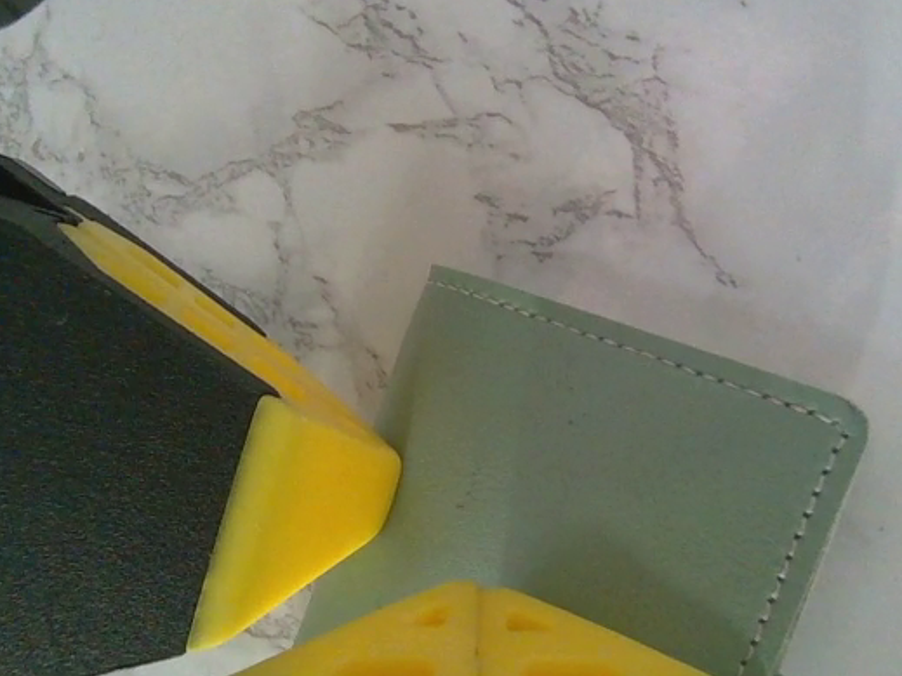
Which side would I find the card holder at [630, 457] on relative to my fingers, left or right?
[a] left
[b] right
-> [b] right
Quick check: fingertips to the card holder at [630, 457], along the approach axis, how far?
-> 11 mm
